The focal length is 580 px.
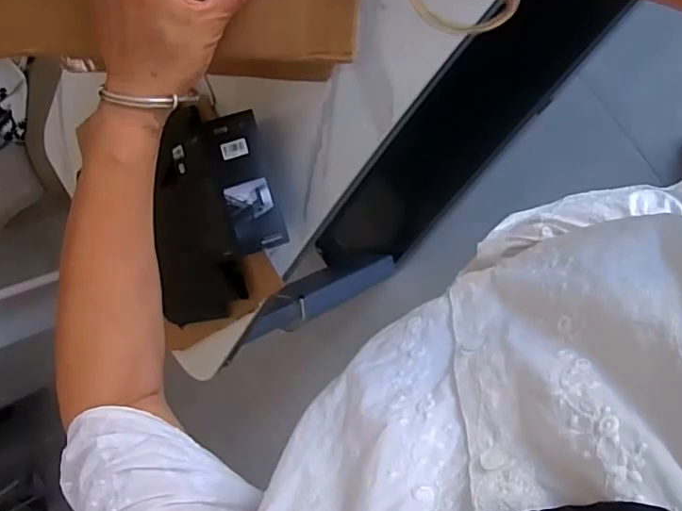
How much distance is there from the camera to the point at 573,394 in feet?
0.617

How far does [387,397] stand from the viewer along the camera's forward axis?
0.254 meters

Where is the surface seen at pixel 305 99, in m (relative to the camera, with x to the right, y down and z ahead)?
(-0.049, -0.205, 0.743)

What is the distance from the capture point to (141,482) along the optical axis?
267 mm

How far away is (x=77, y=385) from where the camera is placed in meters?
0.311

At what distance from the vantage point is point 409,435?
0.226 metres

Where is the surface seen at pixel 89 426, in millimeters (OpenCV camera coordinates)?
(-144, 94, 295)

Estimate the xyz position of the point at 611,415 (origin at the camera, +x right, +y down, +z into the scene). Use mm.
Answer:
(88, 52, 169)

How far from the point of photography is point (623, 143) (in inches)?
45.15

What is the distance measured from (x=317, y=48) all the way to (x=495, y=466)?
0.831 feet

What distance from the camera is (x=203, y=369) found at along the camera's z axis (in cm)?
102.6

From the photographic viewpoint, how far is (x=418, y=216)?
1.471m

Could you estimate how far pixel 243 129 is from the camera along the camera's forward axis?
72.3cm

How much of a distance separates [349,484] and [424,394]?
0.173 feet

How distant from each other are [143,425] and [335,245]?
3.641ft
